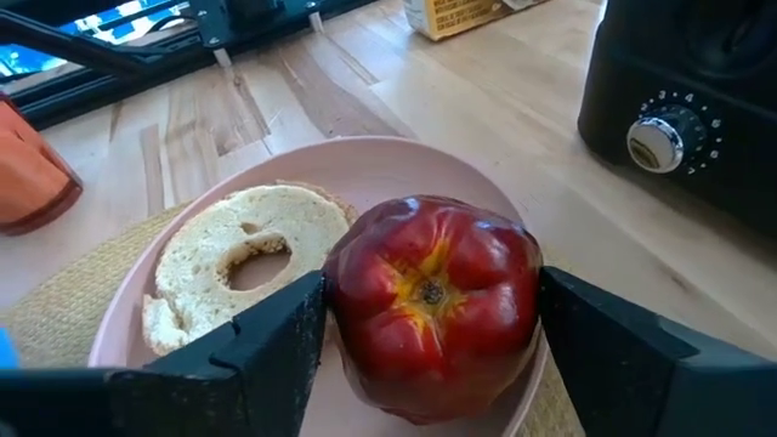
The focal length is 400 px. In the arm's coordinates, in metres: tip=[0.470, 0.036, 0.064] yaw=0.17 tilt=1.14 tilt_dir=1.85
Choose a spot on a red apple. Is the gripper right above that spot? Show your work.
Red apple: pixel (430, 304)
Where the gripper would land: (434, 286)
Offset right in the picture ≈ 0.000 m
Offset up in the picture ≈ -0.010 m
Picture right, in the arm's axes = (cos(yaw), sin(yaw)) = (cos(0.17), sin(0.17)) = (0.986, 0.169)
Picture up, in the arm's axes = (-sin(yaw), cos(yaw)) = (-0.169, 0.986)
Move = offset right * picture right + offset up * picture up = 0.000 * (0.986, 0.169) + (-0.010) * (-0.169, 0.986) = (0.002, -0.010) m
New position = tip + move = (0.470, 0.036) + (0.002, -0.010) = (0.472, 0.026) m
Distance to move = sqrt(0.002^2 + (-0.010)^2) = 0.010 m
Lined up (within 0.02 m)? 0.010 < 0.02, so yes
